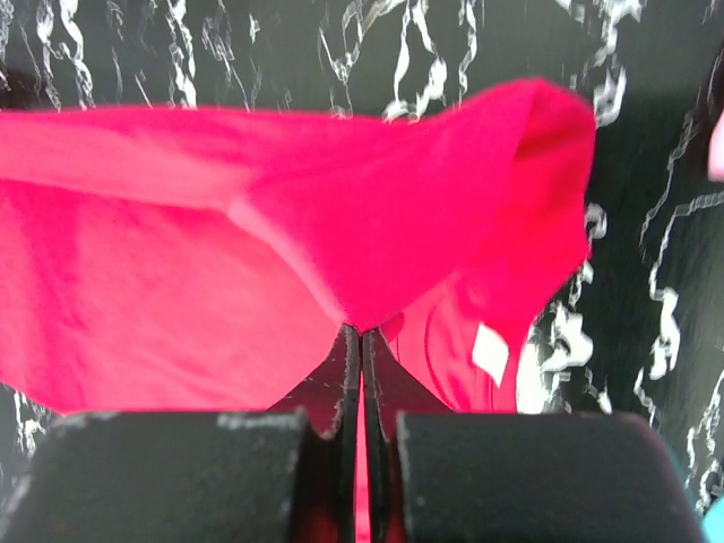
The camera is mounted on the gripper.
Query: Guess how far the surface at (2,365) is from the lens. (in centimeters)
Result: 56 centimeters.
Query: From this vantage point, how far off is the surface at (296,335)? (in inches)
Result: 14 inches or so.
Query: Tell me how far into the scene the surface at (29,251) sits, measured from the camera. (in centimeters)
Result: Depth: 50 centimeters.
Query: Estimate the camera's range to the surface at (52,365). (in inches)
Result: The surface at (52,365) sits about 20 inches away.
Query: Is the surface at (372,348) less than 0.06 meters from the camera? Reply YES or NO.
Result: NO.
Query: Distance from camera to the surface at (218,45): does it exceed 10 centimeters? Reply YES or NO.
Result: YES.
